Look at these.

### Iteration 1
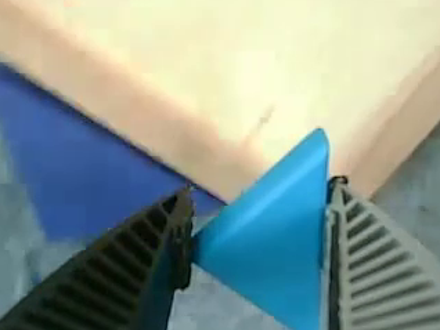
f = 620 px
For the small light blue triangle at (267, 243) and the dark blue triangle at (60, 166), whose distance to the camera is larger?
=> the dark blue triangle

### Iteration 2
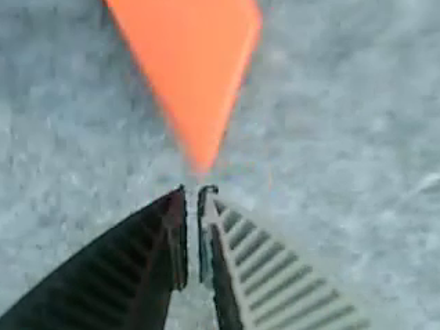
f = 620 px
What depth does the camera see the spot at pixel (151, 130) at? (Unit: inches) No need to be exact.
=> 5 inches
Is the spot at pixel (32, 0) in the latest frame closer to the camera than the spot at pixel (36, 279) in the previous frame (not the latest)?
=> yes
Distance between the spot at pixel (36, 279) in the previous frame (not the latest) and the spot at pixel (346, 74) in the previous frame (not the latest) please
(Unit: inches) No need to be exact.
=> 4 inches
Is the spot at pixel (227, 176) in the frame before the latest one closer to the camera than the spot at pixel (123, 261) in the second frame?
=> no
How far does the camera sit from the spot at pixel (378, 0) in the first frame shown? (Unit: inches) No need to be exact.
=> 5 inches
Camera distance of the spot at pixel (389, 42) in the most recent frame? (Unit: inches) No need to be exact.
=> 5 inches
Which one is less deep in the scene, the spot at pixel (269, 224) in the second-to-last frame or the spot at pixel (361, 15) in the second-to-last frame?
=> the spot at pixel (269, 224) in the second-to-last frame
